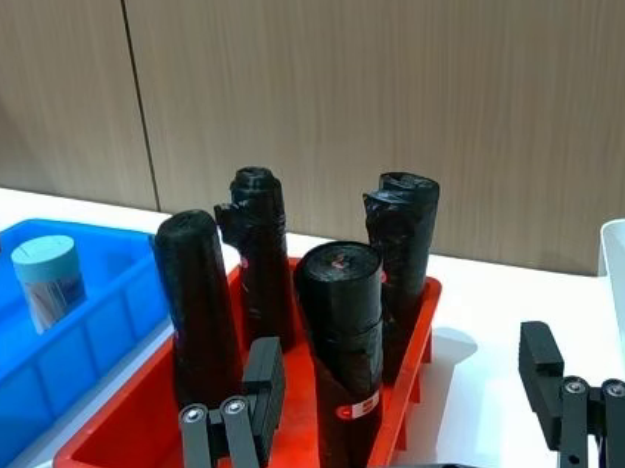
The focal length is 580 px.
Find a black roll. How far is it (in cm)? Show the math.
Location: (208, 370)
Endpoints: (172, 313), (228, 305)
Span in the image = √((228 − 172)² + (313 − 305)²) = 57 px
Actual span ≈ 3.6 cm
Distance from the camera = focal length × actual span ÷ span in the image = 580 × 3.6 ÷ 57 = 36.6 cm
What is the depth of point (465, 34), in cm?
56.7
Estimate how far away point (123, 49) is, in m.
0.70
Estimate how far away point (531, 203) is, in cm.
60.8
